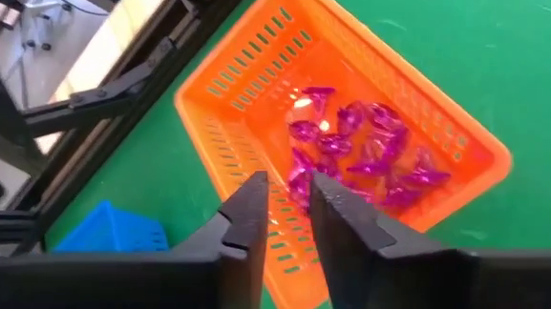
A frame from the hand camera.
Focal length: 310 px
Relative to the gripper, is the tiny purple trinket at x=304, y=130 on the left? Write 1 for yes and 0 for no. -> 0
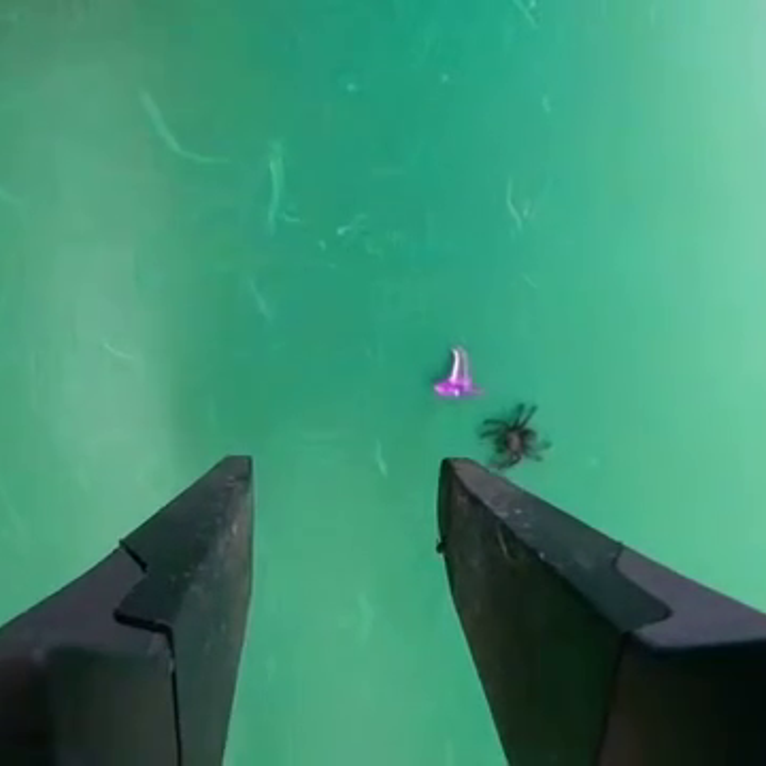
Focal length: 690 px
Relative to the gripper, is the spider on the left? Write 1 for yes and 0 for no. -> 0
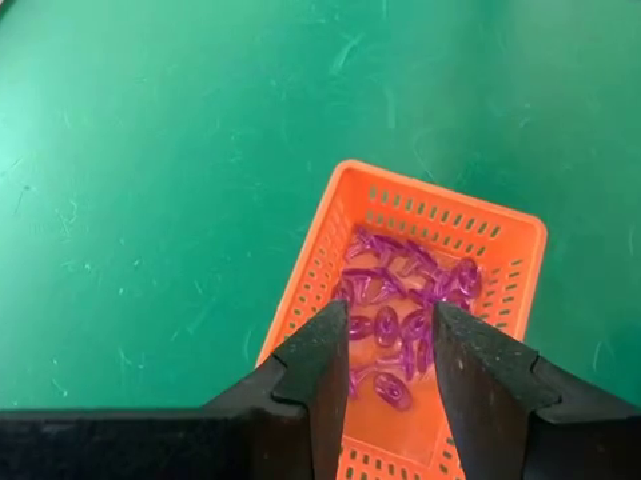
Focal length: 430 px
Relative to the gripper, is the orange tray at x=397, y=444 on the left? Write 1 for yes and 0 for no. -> 0
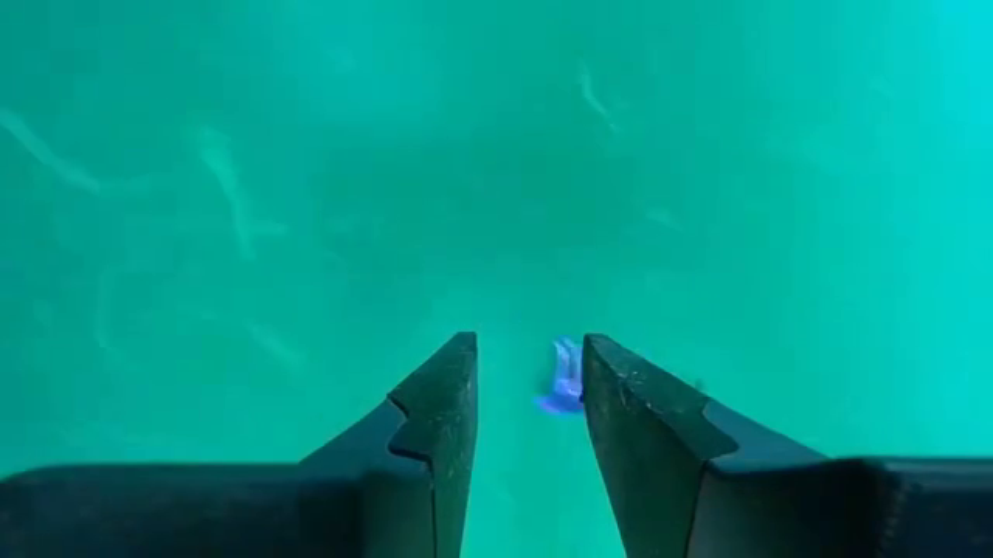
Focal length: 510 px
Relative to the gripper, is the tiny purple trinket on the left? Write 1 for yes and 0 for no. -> 0
